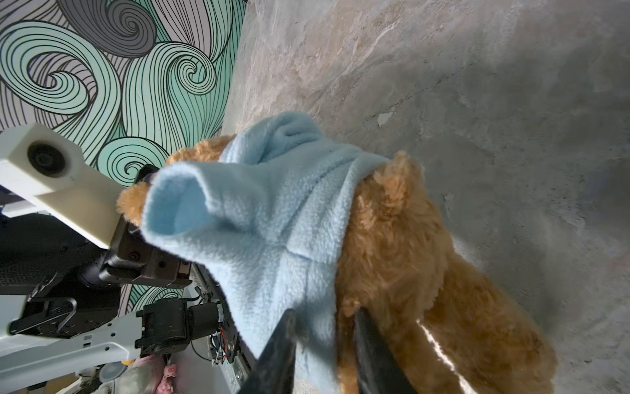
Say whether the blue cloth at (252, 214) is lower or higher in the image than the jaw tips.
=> higher
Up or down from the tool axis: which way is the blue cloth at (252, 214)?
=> up
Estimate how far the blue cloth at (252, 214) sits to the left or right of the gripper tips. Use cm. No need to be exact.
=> left 3 cm
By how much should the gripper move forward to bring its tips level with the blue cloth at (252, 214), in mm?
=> roughly 18 mm
